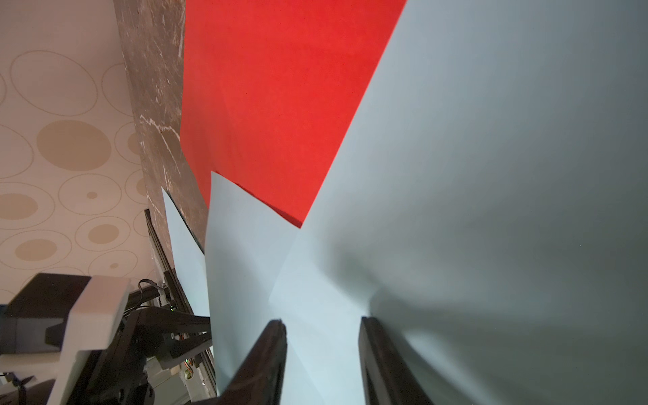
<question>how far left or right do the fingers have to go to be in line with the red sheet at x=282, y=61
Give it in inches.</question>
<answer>0.8 inches left.</answer>
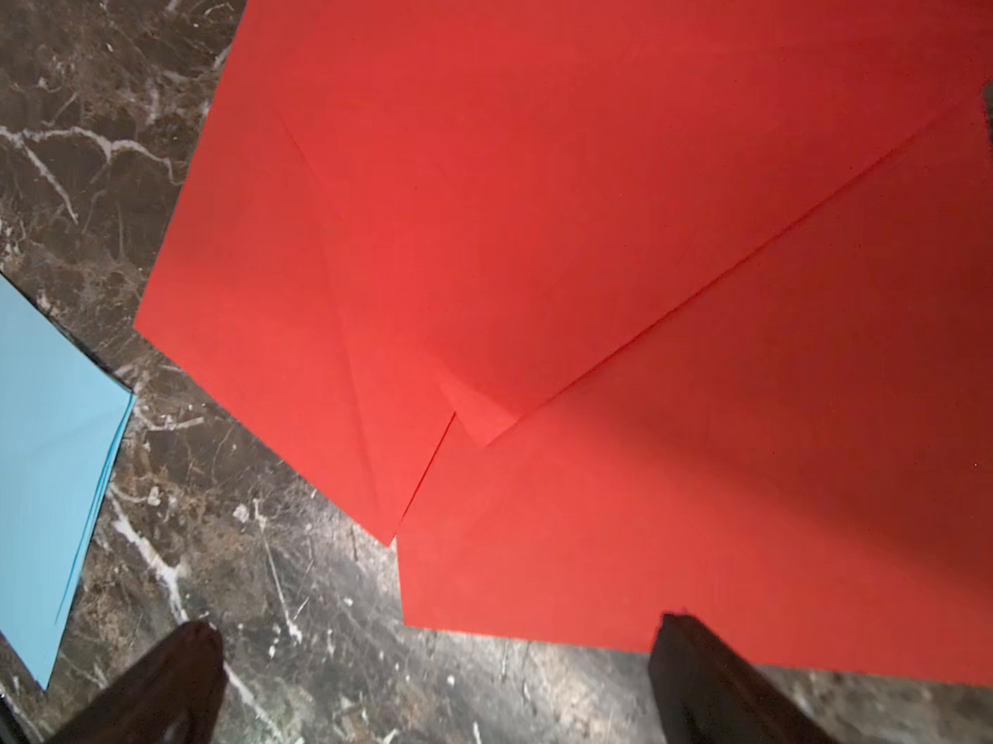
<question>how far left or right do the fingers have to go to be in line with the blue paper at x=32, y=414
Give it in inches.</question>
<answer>10.2 inches left.</answer>
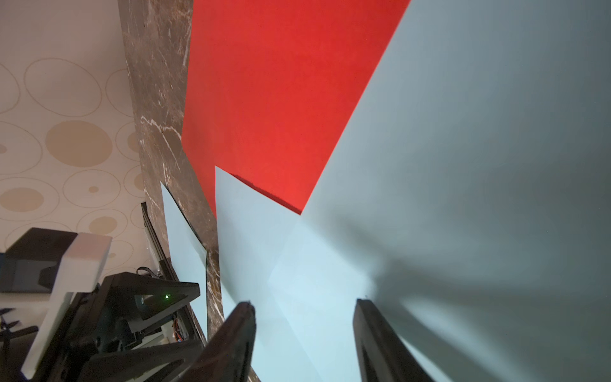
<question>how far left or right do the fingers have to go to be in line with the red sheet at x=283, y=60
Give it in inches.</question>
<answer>0.5 inches left.</answer>
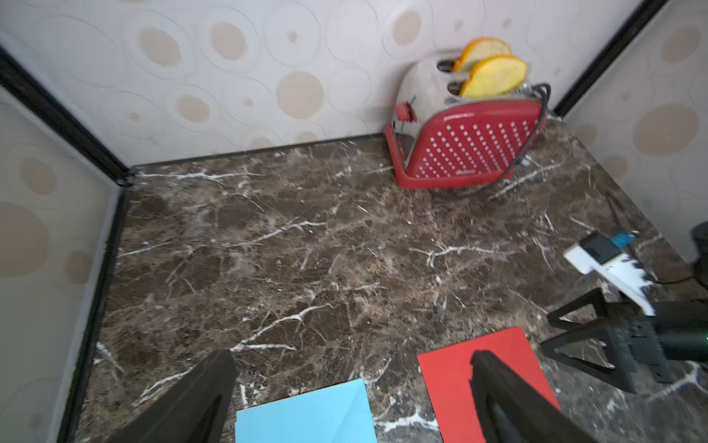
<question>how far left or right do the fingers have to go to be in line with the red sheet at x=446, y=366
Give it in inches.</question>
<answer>5.9 inches right.</answer>
